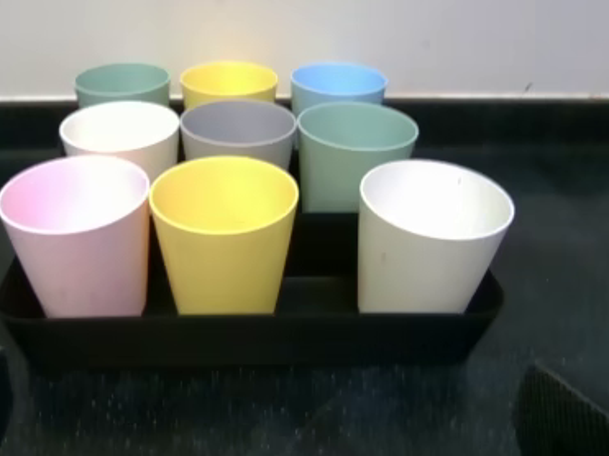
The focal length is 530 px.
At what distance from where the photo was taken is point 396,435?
0.261m

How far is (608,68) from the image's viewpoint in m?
0.517

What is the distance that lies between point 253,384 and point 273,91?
231 mm

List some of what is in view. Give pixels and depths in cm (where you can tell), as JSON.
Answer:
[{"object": "yellow cup", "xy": [225, 232]}, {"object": "black tray", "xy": [247, 340], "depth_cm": 27.0}, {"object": "white cup", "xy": [435, 233]}, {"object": "pink cup", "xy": [74, 233], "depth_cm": 22.4}]

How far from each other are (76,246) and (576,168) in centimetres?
45.4

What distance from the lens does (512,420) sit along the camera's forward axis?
276 mm

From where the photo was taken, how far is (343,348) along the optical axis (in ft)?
0.930

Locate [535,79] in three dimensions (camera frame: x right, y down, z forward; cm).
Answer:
(20.8, -13.6, 51.2)

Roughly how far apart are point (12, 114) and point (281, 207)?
0.312 meters

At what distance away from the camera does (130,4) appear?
422 mm

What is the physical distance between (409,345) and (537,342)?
0.086 meters

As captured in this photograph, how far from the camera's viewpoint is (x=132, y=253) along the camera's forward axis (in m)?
0.254

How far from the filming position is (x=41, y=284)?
0.800 feet

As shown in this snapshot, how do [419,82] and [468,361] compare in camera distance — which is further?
[419,82]

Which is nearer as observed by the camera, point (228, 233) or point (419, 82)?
point (228, 233)

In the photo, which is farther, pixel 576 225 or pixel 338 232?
pixel 576 225

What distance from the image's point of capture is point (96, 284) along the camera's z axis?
0.246m

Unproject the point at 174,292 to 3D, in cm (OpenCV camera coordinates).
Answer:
(-6.9, 3.5, 27.8)
